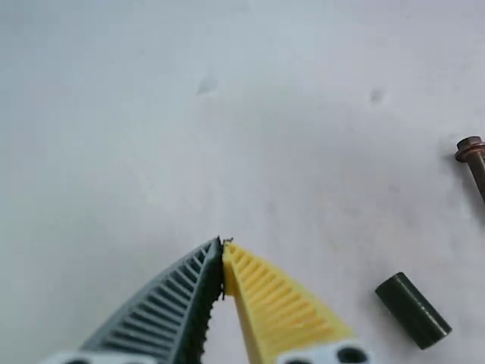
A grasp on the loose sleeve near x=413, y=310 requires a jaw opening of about 0.7 in.
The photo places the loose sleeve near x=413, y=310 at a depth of 6.6 in.
